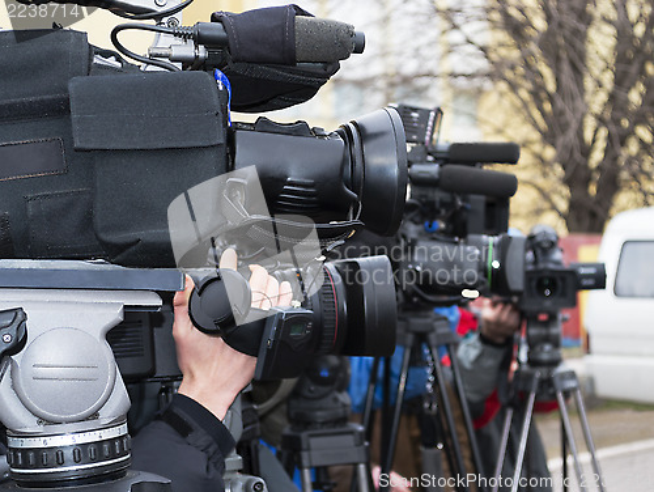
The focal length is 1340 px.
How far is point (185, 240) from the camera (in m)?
1.492
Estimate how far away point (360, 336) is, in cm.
172.2
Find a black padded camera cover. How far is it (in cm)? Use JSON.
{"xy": [268, 60], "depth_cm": 151.2}
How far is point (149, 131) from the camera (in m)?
1.478
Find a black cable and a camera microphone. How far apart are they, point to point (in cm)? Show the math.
Black cable: at (136, 55), depth ≈ 157.4 cm
Camera microphone: at (464, 179), depth ≈ 233.6 cm
Difference in the image plane ≈ 47.6 cm
Depth difference = 233.6 − 157.4 = 76.2 cm
Straight-line distance = √(difference in the image plane² + depth difference²) = √(47.6² + 76.2²) = 89.8 cm
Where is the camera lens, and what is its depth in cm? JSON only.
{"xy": [331, 169], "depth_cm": 149.9}
